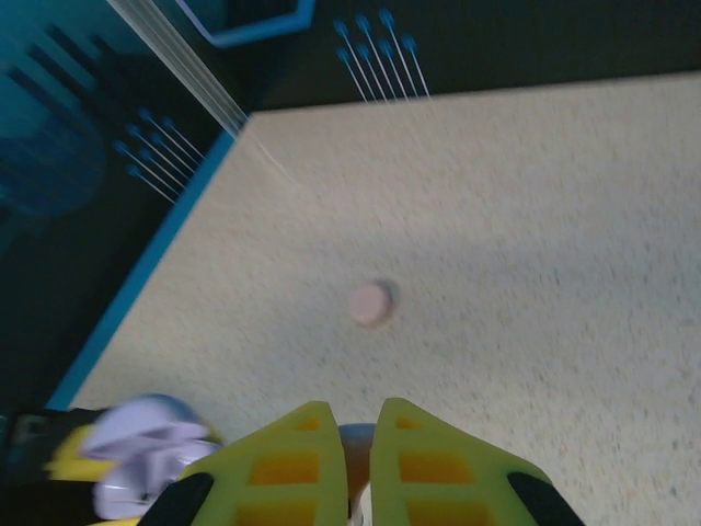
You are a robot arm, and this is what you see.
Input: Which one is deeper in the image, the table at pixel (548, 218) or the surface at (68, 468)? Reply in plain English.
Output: The more distant is the table at pixel (548, 218).
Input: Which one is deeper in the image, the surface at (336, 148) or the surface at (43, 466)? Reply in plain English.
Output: The more distant is the surface at (336, 148).
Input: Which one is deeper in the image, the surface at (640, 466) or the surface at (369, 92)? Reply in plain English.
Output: The more distant is the surface at (369, 92).
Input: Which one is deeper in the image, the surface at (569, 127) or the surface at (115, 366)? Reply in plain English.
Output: The more distant is the surface at (115, 366).
